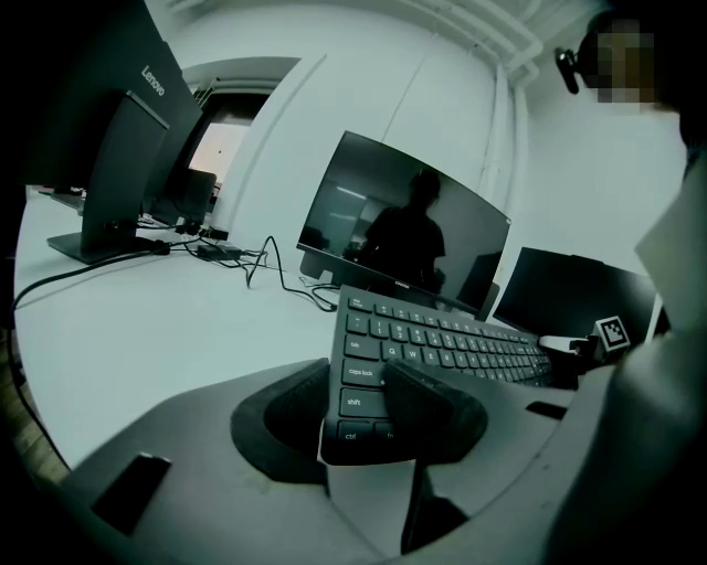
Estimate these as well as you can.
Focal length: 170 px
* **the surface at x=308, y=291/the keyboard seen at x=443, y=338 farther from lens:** the surface at x=308, y=291
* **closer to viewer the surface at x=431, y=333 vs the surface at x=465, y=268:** the surface at x=431, y=333
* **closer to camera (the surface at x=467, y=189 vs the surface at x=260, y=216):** the surface at x=467, y=189
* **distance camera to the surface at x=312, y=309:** 0.352 m
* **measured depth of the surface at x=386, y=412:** 0.086 m
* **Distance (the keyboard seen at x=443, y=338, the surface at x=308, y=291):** 0.379 m
